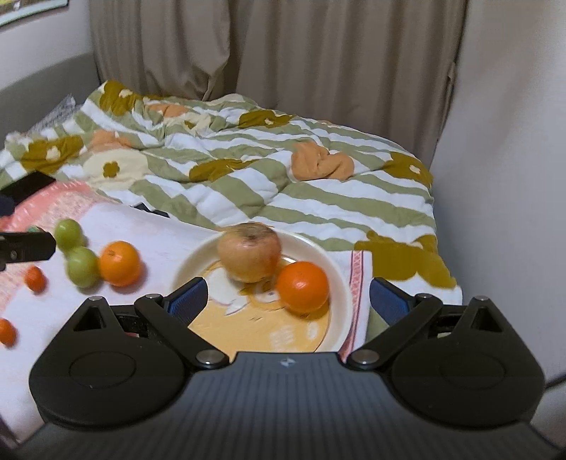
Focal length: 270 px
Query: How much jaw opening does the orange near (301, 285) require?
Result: 5.4 centimeters
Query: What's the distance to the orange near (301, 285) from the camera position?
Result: 26.7 centimeters
